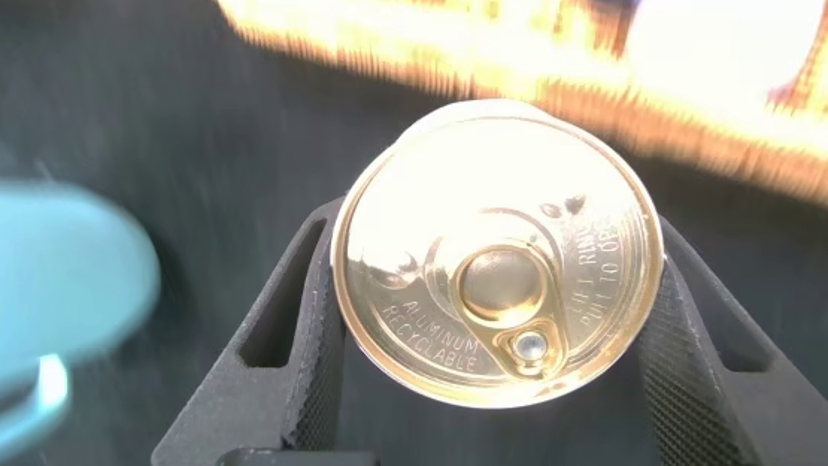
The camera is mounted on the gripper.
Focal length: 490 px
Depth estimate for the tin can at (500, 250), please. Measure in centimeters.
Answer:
9.3 cm.
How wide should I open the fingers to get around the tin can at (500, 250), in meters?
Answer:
0.063 m.
